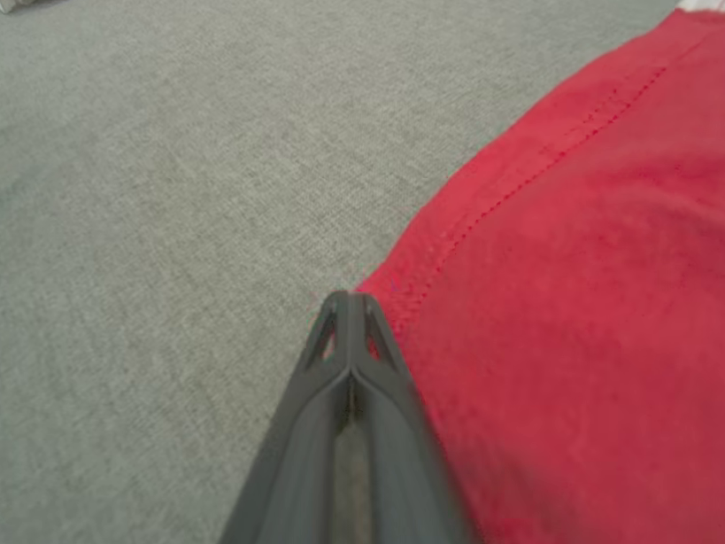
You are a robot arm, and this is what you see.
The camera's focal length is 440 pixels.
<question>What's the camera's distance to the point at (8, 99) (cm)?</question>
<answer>20 centimetres</answer>
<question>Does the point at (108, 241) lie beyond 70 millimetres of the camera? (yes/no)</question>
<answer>Yes</answer>
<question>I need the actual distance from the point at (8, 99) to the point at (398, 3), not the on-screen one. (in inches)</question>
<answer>8 inches</answer>
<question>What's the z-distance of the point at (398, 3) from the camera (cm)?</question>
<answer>22 centimetres</answer>
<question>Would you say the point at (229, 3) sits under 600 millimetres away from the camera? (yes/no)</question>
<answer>Yes</answer>
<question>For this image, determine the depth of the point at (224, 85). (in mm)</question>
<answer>181 millimetres</answer>
